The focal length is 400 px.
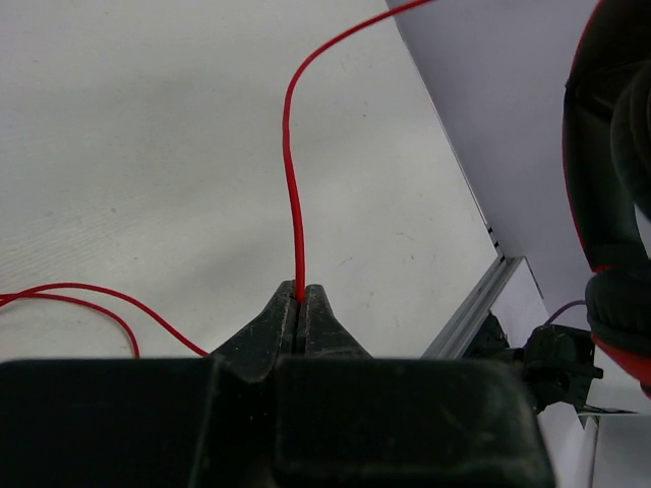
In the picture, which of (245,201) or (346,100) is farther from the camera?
(346,100)

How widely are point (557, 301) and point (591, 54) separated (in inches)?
25.60

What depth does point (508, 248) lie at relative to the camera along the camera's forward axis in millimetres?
761

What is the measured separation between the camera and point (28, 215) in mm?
258

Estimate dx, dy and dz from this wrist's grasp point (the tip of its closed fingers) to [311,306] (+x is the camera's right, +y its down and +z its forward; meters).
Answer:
(0.004, 0.000, -0.034)

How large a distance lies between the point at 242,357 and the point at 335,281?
0.348 m

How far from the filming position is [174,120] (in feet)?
1.125

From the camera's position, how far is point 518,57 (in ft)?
2.035

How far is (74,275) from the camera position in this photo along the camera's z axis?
268mm

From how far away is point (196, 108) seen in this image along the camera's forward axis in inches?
14.16

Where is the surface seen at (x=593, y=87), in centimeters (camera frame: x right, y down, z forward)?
(15.7, -9.1, 22.4)

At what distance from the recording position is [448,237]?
59.7 centimetres

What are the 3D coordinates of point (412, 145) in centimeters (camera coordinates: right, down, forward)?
(14.0, -15.0, 58.8)

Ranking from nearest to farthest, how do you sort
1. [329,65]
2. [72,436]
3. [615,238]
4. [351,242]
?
[72,436] < [615,238] < [351,242] < [329,65]

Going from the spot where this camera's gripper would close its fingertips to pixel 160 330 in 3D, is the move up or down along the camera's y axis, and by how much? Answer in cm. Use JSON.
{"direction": "down", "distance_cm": 4.5}

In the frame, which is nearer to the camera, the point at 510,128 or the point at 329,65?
the point at 329,65

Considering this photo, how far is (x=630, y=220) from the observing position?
0.772 feet

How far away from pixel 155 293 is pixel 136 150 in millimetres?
114

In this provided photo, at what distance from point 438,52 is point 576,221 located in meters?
0.543

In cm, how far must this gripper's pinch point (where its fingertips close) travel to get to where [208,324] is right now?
19.7

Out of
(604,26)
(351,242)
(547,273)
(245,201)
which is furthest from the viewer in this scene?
(547,273)

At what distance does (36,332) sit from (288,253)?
21.3 centimetres

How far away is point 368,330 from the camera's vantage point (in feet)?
1.452

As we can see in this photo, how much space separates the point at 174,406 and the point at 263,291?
33.5 cm

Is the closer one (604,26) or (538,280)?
(604,26)

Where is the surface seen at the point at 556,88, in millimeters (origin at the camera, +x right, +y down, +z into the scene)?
(368, -245, 607)

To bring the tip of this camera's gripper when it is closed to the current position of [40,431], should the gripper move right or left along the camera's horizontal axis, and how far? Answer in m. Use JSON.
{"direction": "left", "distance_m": 0.017}
